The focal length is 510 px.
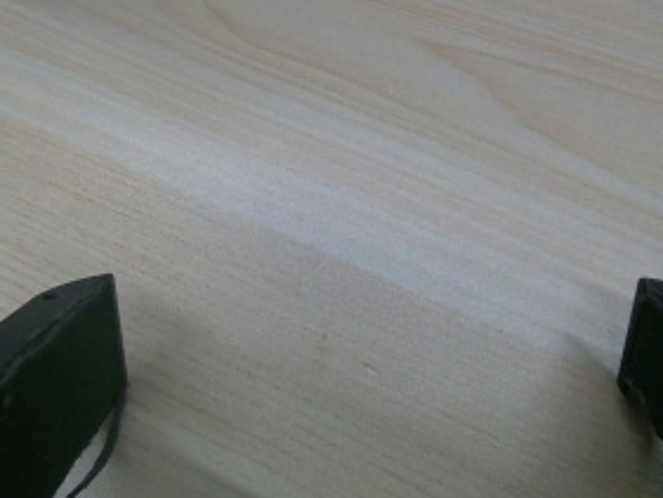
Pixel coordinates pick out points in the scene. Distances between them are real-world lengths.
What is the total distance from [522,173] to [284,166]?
0.055 m

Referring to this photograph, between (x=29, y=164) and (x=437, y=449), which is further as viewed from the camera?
(x=29, y=164)

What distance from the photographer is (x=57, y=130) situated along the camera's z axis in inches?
4.91

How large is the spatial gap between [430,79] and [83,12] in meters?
0.100

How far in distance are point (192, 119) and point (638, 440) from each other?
0.384ft

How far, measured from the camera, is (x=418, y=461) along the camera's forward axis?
0.090 meters

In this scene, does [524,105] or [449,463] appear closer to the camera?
[449,463]

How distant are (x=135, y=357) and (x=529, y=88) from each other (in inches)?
4.46

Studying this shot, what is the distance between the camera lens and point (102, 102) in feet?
0.424

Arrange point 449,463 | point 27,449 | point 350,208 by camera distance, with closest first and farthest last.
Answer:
1. point 27,449
2. point 449,463
3. point 350,208

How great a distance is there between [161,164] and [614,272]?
10.3 cm

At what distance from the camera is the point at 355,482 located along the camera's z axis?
0.088 m

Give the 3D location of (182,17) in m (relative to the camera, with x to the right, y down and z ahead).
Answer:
(-0.042, -0.065, 0.145)

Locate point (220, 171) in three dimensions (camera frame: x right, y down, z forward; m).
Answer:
(-0.026, -0.018, 0.119)

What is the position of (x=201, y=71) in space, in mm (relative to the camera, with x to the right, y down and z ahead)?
(-34, -46, 134)

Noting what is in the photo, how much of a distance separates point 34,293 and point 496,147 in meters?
0.108

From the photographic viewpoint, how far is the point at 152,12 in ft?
0.477

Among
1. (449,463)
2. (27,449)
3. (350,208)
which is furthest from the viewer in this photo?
(350,208)

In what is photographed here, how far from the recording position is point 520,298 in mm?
105

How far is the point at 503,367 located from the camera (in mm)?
98

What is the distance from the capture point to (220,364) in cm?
9.8

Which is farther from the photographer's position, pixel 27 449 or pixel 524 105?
pixel 524 105

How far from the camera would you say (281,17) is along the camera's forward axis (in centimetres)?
14.4
